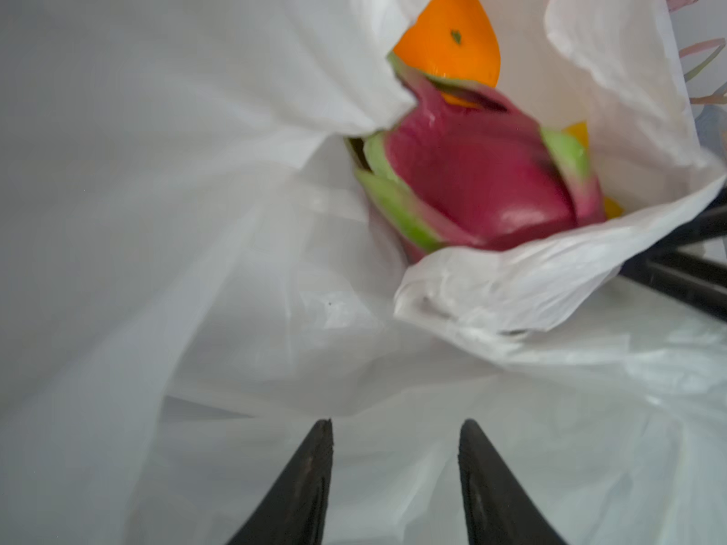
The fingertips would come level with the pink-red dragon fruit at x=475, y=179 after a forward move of 6.6 cm.
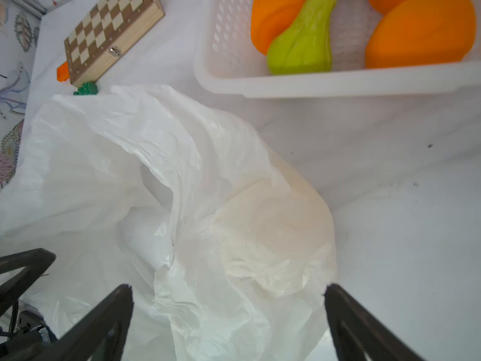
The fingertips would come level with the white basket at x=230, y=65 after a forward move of 20.9 cm.
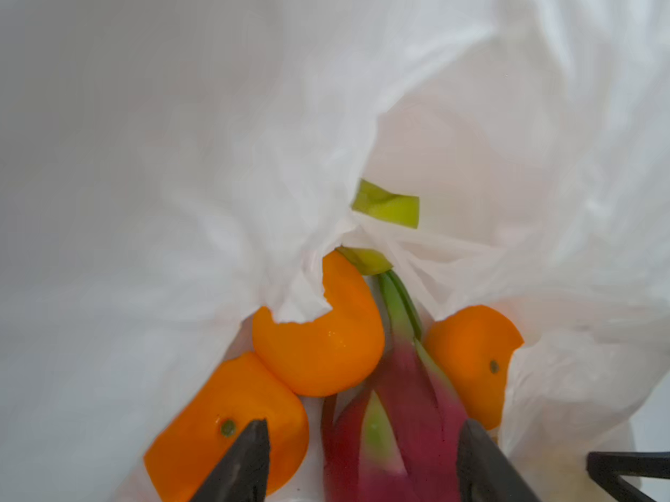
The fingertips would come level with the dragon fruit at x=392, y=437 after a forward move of 4.6 cm.
